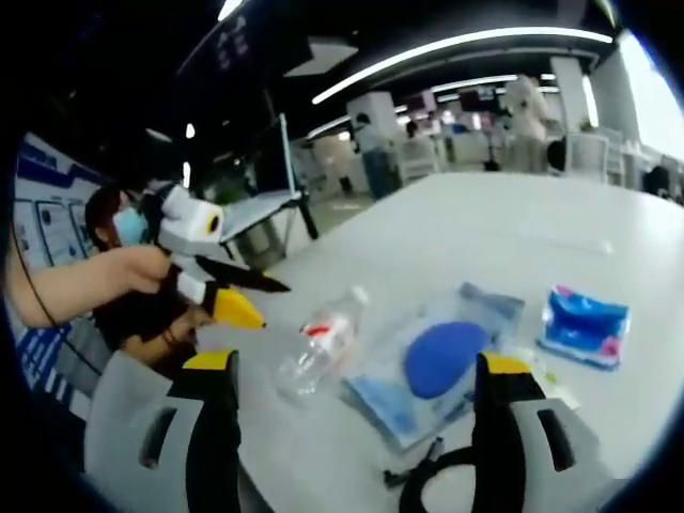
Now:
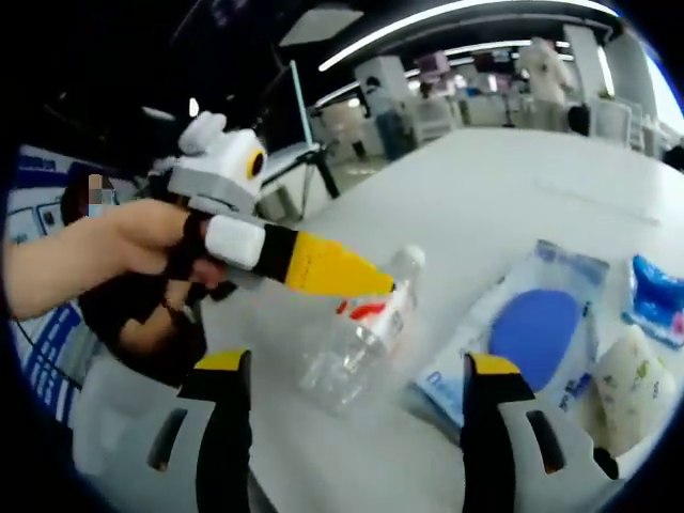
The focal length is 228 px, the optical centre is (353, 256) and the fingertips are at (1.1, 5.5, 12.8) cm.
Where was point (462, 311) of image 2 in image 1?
[388, 336]
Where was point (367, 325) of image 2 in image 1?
[317, 341]
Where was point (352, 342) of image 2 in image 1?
[307, 351]
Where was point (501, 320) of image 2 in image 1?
[417, 343]
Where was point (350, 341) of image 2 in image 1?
[306, 351]
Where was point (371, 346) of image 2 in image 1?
[319, 355]
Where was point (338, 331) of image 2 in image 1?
[299, 344]
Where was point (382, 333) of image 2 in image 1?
[327, 347]
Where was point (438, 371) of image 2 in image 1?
[364, 375]
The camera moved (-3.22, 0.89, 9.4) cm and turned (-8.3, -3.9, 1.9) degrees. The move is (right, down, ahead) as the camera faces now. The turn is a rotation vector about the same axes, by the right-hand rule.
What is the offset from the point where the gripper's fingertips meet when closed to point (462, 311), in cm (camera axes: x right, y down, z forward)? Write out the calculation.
In image 1: (388, 336)
Lens distortion: too large to triangulate
Depth ≈ 19.5 cm
Right of the camera ≈ 10.3 cm
Down from the camera ≈ 5.3 cm
Offset = (right, down, depth) − fingertips = (10.3, 5.3, 19.5) − (1.1, 5.5, 12.8) = (9.2, -0.2, 6.7) cm
Between the fingers? no
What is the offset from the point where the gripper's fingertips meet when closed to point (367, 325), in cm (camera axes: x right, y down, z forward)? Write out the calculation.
In image 1: (317, 341)
Lens distortion: too large to triangulate
Depth ≈ 16.2 cm
Right of the camera ≈ 1.0 cm
Down from the camera ≈ 5.1 cm
Offset = (right, down, depth) − fingertips = (1.0, 5.1, 16.2) − (1.1, 5.5, 12.8) = (-0.1, -0.4, 3.4) cm
Between the fingers? no
